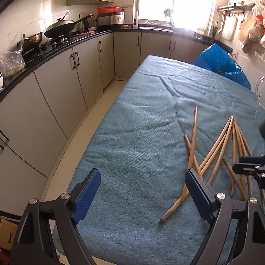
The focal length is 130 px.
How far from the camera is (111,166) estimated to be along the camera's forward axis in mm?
192

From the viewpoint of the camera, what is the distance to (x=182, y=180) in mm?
178

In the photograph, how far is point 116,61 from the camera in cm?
150.0

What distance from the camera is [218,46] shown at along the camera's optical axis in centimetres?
53.2

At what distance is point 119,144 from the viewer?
21.7cm

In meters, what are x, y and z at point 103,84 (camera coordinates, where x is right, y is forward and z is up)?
(-0.371, 1.447, 0.597)

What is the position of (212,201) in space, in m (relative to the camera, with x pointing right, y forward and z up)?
(0.049, 0.058, -0.043)

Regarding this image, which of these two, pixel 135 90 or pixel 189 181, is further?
pixel 135 90

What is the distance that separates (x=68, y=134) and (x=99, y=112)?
425mm

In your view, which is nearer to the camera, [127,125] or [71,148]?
[127,125]

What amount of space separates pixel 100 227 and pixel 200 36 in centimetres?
213.8

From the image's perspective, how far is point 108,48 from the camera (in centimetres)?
123.3

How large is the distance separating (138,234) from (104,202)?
0.066 metres

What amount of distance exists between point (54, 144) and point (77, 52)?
75.9 cm

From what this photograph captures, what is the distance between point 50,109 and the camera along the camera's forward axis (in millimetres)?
740

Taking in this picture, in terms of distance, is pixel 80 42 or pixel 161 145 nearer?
pixel 161 145

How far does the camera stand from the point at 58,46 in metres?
0.671

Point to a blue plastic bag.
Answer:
(221, 63)
